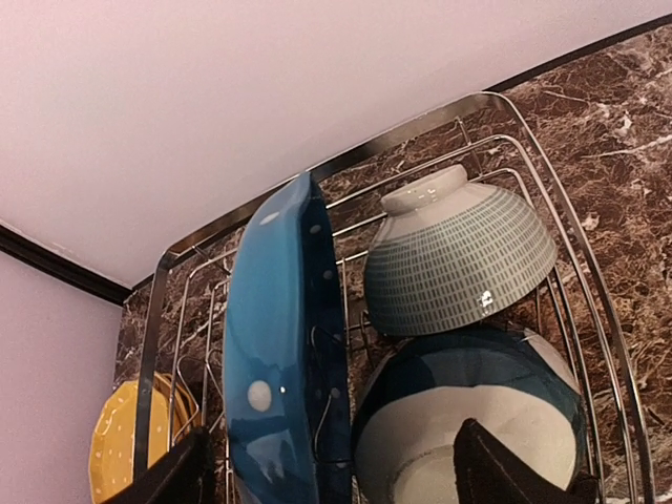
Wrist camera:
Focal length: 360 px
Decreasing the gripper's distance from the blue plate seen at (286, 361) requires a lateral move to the left.
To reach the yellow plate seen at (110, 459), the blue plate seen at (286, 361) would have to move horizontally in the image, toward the left.
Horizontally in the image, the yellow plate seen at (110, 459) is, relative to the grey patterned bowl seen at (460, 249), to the left.
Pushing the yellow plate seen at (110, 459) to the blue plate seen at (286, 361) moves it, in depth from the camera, closer
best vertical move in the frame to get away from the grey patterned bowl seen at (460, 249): down
